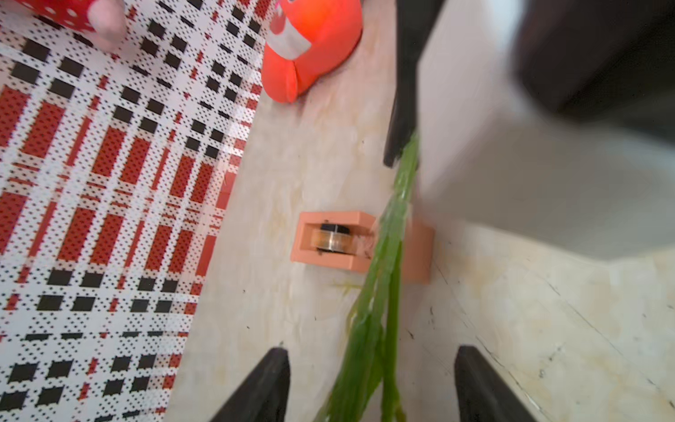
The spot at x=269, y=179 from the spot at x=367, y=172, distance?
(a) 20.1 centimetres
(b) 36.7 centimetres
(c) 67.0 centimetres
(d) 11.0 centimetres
a
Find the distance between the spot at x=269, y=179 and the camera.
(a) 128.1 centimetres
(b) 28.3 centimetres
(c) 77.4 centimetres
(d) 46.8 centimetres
d
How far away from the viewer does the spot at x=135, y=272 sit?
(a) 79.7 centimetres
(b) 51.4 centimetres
b
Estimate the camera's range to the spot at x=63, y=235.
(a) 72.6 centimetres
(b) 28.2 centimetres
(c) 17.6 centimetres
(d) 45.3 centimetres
d
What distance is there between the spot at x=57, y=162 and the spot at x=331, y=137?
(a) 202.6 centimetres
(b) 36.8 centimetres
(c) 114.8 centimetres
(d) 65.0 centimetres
b
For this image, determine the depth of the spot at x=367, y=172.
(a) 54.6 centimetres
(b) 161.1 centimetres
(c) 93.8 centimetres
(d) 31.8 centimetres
d
